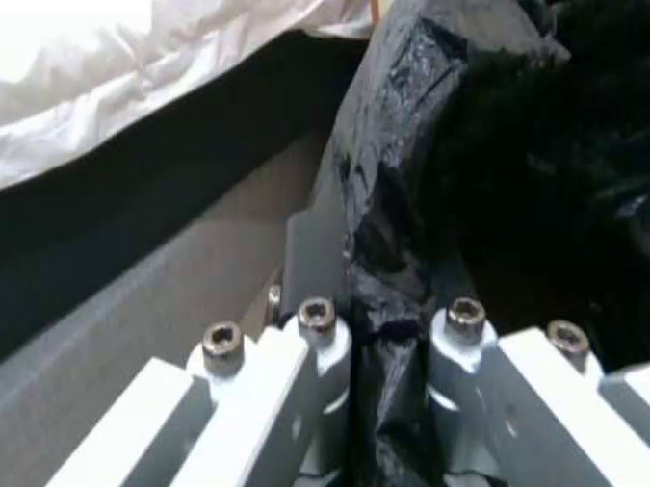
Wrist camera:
Q1. For this photo, is point x=147, y=37 or point x=251, y=92 closer to the camera?
A1. point x=147, y=37

Q2. Which object lies further away from the lens, point x=145, y=175 or point x=29, y=232?
A2. Point x=145, y=175 is the farther one.

Q3. Which sits closer to the camera, point x=48, y=156 or point x=117, y=197, in this frame?
A3. Should be point x=48, y=156.

Q4. Depth reading at point x=143, y=176 in cm?
A4. 51.5 cm.

Q5. Estimate how far point x=29, y=232 lies from point x=143, y=176 in the physical scene. Report lengths in cm.
A5. I get 12.5 cm.

Q6. dist point x=251, y=92 to point x=48, y=156 in cm?
A6. About 29.0 cm, straight-line.

